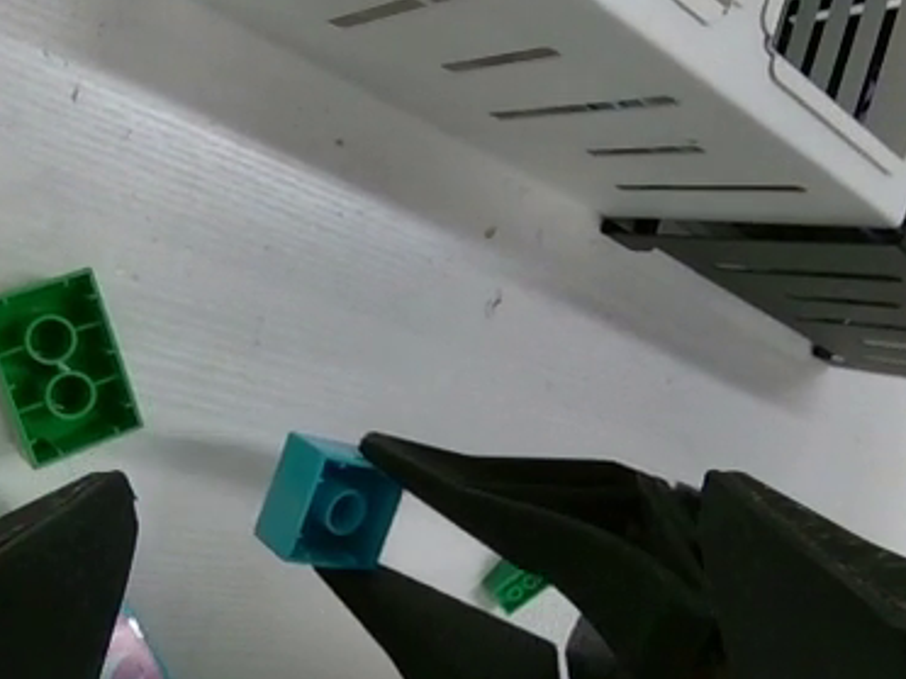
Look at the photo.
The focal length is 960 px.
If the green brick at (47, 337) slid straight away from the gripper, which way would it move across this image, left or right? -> left
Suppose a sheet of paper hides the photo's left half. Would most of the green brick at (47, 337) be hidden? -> yes
